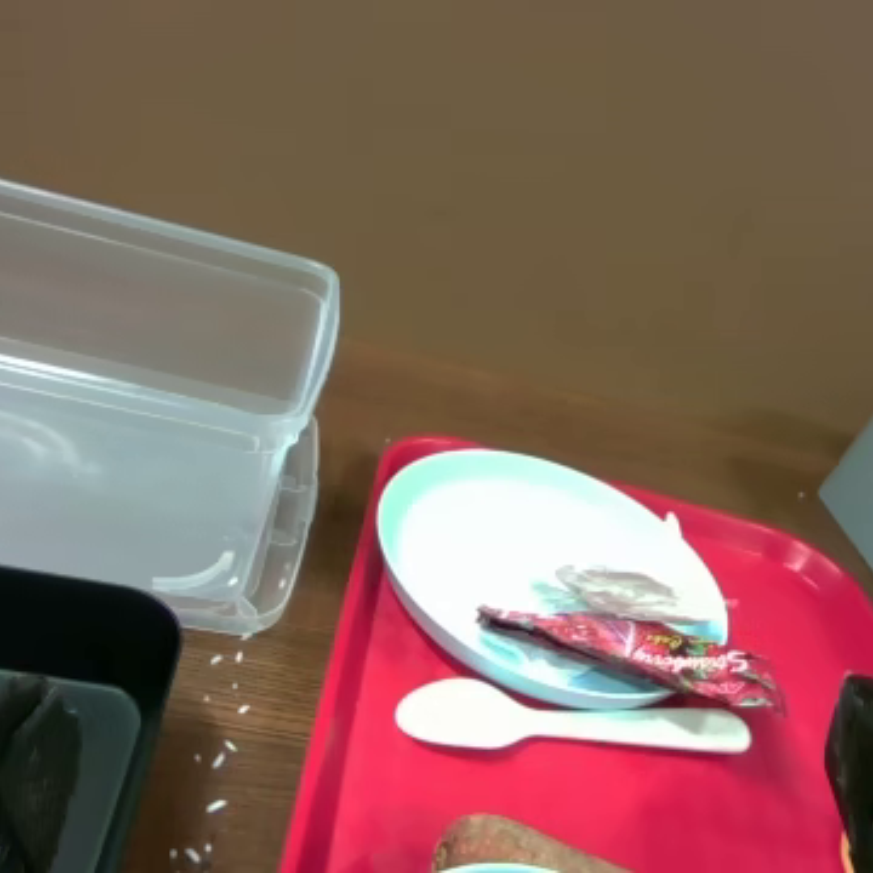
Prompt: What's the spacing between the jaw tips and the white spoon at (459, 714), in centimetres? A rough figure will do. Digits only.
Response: 23

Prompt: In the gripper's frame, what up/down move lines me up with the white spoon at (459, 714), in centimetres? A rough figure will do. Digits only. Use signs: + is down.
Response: +16

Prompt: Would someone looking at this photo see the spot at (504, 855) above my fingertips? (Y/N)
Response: N

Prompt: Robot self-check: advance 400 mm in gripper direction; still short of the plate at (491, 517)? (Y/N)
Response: N

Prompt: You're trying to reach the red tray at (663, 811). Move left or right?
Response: right

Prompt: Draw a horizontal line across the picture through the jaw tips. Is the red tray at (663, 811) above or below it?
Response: below

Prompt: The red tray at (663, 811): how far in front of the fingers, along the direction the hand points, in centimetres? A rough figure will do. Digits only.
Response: 14

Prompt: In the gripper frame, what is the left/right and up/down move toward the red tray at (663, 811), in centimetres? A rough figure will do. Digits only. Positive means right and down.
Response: (+8, +19)

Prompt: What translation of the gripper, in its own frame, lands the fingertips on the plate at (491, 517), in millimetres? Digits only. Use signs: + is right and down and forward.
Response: (+22, +161, +305)

